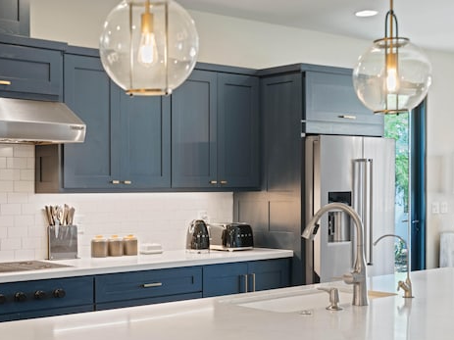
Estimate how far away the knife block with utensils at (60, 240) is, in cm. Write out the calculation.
Endpoints: (62, 225), (62, 259)
Actual size ≈ 23.4 cm
Apparent size = 259 - 225 = 34 px
Focal length ≈ 800 px
Depth = focal length · actual size / apparent size = 800 · 23.4 / 34 = 550.6 cm
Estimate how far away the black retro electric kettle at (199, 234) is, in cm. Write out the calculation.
Endpoints: (198, 219), (198, 250)
Actual size ≈ 23.5 cm
Apparent size = 250 - 219 = 31 px
Depth = focal length · actual size / apparent size = 800 · 23.5 / 31 = 606.5 cm
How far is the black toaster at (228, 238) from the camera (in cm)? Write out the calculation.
Endpoints: (209, 237), (253, 236)
Actual size ≈ 33.3 cm
Apparent size = √((253 - 209)² + (237 - 236)²) = 44 px
Depth = focal length · actual size / apparent size = 800 · 33.3 / 44 = 605.5 cm
